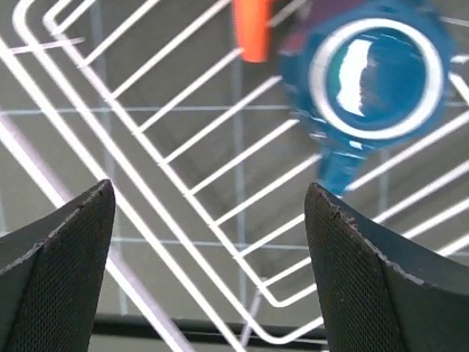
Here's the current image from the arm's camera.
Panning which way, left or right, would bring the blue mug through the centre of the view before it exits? right
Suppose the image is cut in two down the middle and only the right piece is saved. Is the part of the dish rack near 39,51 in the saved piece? no
